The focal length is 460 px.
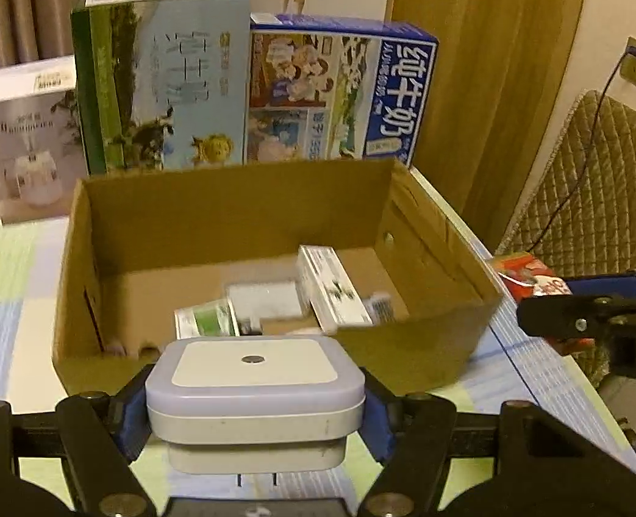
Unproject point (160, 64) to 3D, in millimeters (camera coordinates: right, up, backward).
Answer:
(-169, 216, -449)

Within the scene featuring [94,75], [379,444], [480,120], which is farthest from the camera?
[480,120]

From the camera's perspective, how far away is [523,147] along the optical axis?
0.969 metres

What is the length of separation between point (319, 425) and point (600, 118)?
91.6cm

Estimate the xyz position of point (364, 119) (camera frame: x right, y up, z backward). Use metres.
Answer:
(0.070, 0.199, -0.636)

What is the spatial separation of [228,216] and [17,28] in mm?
1127

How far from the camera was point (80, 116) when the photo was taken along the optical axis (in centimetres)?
44.6

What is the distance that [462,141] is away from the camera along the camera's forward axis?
0.872 meters

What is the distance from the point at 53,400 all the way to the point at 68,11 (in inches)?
47.48

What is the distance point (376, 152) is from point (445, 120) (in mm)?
230

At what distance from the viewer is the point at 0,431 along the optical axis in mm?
68

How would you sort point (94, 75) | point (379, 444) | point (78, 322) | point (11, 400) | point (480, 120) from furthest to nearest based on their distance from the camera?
point (480, 120) → point (94, 75) → point (11, 400) → point (78, 322) → point (379, 444)

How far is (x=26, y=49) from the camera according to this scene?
103.6 cm

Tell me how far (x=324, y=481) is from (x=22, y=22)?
53.92 inches

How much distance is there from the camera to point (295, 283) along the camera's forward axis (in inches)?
19.31

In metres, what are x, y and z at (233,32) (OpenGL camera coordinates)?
(-0.088, 0.253, -0.459)

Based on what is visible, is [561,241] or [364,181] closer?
[364,181]

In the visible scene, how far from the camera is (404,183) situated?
0.463 metres

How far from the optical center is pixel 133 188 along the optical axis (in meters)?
0.398

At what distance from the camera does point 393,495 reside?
64 mm

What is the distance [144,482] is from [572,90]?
3.444 ft

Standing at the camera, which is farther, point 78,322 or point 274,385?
point 78,322
